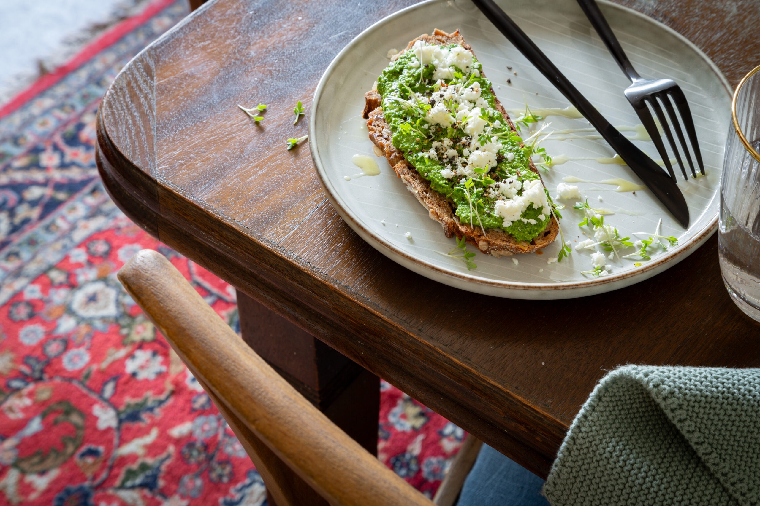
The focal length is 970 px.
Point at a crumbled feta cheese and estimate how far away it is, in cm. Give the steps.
Position in the image: (523, 202)
Endpoints: (499, 215), (544, 191)
Size in the image = √((544 - 499)² + (215 - 191)²) = 51 px
Physical size ≈ 2.6 cm
Depth = focal length × physical size / size in the image = 970 × 2.6 / 51 = 49.5 cm
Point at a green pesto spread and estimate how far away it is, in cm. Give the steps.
Position in the image: (461, 140)
Endpoints: (400, 54), (531, 238)
Size in the image = √((531 - 400)² + (238 - 54)²) = 226 px
Physical size ≈ 12.3 cm
Depth = focal length × physical size / size in the image = 970 × 12.3 / 226 = 52.8 cm
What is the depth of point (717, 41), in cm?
62.4
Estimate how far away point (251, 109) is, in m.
0.567
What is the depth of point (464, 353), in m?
0.469
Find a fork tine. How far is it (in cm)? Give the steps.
Position in the image: (687, 123)
Endpoints: (676, 86), (704, 174)
Size in the image = √((704 - 676)² + (174 - 86)²) = 92 px
Physical size ≈ 5.4 cm
Depth = focal length × physical size / size in the image = 970 × 5.4 / 92 = 56.9 cm
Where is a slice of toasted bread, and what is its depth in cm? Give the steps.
Position in the image: (434, 197)
Endpoints: (372, 90), (502, 254)
Size in the image = √((502 - 372)² + (254 - 90)²) = 209 px
Physical size ≈ 11.2 cm
Depth = focal length × physical size / size in the image = 970 × 11.2 / 209 = 52.0 cm
